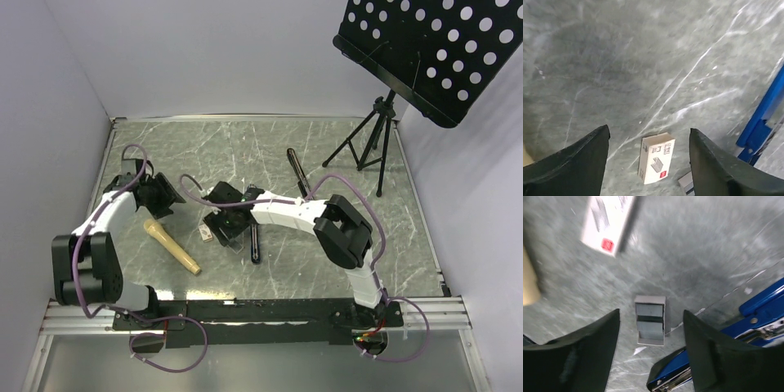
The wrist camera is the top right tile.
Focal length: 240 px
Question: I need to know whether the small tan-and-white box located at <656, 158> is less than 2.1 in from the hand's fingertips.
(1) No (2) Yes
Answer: 1

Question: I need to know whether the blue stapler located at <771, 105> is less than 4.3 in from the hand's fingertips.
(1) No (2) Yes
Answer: 1

